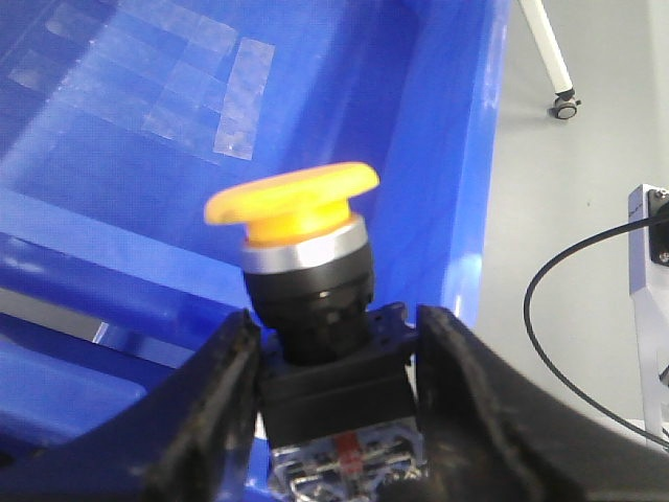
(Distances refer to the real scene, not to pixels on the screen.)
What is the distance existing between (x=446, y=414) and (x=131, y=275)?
12.6cm

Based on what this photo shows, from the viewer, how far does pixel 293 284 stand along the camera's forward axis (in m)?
0.10

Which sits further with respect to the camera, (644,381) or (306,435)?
(644,381)

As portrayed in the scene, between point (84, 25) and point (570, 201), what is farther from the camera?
point (570, 201)

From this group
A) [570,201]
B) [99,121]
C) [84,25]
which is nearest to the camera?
[99,121]

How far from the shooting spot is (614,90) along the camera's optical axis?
5.755ft

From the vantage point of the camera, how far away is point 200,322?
0.21m

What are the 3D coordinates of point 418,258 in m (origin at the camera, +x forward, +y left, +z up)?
(0.256, -0.042, -0.016)

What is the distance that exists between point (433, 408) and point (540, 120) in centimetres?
170.2

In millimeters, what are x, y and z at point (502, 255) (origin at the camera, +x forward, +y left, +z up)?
(1378, -447, -75)

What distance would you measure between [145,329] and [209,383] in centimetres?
13.3

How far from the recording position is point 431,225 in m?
0.26

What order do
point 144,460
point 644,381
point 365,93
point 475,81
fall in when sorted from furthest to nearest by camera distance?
point 644,381 → point 365,93 → point 475,81 → point 144,460

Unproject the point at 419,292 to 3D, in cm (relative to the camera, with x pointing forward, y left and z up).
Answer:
(23.6, -3.9, -3.0)

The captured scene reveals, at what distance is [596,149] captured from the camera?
5.295ft

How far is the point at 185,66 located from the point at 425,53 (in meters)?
0.20

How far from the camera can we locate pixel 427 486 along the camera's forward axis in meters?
0.09

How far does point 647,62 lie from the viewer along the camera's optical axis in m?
1.86

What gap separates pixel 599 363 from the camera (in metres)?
1.27

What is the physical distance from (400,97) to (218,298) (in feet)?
1.13

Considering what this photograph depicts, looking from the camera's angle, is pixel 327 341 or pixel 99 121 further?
pixel 99 121

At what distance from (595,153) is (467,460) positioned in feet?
5.69

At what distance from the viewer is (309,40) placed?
0.48 meters
